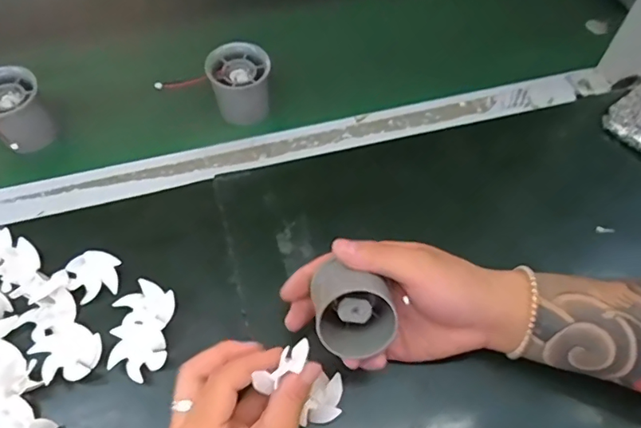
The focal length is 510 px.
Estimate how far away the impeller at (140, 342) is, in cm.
37.5
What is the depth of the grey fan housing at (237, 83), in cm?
47.4
